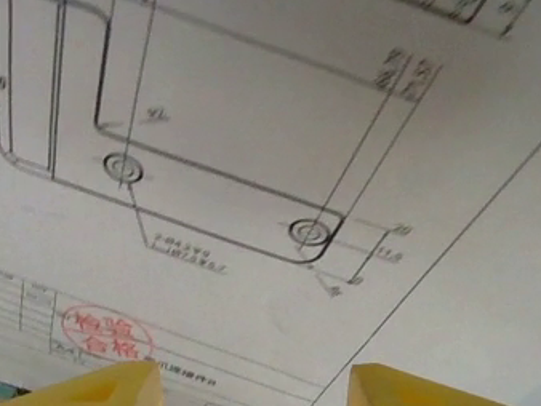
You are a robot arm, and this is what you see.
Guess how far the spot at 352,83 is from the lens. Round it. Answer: The camera is 4 in from the spot at 352,83.
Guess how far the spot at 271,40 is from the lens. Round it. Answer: The camera is 4 in from the spot at 271,40.
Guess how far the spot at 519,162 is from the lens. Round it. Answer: The camera is 4 in from the spot at 519,162.
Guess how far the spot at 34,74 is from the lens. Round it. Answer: The camera is 4 in from the spot at 34,74.
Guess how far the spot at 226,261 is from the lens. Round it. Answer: The camera is 5 in from the spot at 226,261.
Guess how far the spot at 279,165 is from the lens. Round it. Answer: The camera is 4 in from the spot at 279,165.
